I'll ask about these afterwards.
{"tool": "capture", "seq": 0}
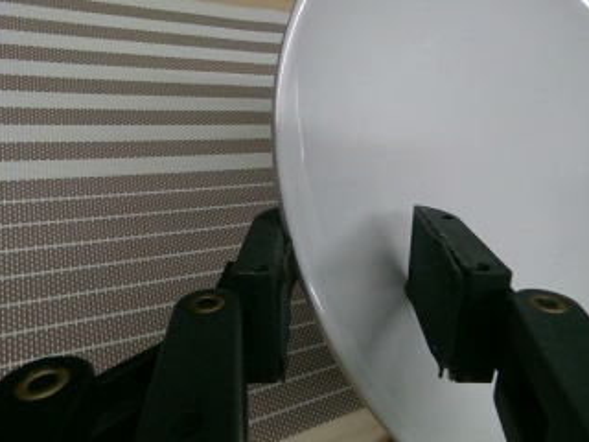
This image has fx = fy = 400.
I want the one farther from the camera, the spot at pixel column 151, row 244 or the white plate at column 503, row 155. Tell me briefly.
The spot at pixel column 151, row 244 sits farther back.

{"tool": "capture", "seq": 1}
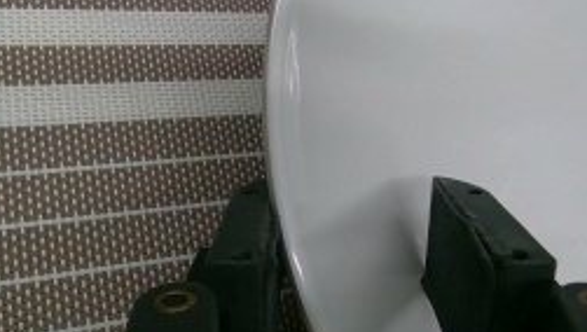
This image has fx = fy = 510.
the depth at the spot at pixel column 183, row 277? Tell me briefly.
I'd estimate 4.9 inches.

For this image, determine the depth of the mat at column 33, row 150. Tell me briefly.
That's 4.9 inches.

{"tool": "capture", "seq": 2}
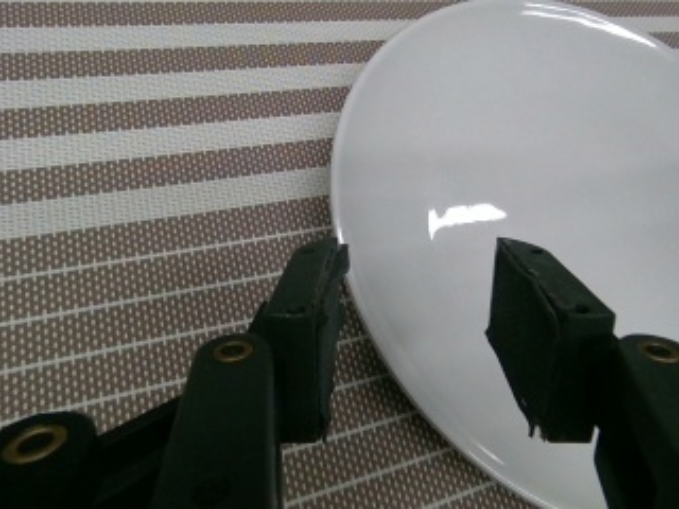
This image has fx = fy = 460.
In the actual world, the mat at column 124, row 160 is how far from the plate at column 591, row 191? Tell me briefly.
6.7 inches or so.

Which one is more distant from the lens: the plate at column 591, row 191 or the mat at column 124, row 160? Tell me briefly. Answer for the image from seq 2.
That's the plate.

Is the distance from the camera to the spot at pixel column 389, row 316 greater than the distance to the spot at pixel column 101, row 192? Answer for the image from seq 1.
no

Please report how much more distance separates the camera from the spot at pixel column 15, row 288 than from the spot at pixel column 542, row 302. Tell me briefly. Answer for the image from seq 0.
4.6 inches farther.

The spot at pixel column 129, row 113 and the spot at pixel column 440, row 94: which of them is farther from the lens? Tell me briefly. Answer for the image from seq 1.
It would be the spot at pixel column 129, row 113.

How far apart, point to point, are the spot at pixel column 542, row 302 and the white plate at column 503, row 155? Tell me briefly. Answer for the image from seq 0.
About 3.5 inches apart.

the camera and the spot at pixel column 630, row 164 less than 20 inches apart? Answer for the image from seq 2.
yes

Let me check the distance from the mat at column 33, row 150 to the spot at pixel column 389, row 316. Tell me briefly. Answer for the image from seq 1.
Roughly 3.6 inches.

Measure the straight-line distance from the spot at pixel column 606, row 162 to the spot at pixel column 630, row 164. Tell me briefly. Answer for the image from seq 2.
My estimate is 0.5 inches.

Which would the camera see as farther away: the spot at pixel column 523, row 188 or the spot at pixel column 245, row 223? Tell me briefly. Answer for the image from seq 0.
Probably the spot at pixel column 245, row 223.

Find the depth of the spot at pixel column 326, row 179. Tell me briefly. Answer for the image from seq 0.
3.9 inches.

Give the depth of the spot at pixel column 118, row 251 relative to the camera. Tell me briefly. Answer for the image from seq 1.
The spot at pixel column 118, row 251 sits about 4.8 inches away.

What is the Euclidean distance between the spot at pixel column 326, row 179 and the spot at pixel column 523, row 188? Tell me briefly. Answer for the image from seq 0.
It comes to 3.4 inches.

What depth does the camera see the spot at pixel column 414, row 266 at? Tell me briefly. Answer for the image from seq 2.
Somewhere near 5.7 inches.

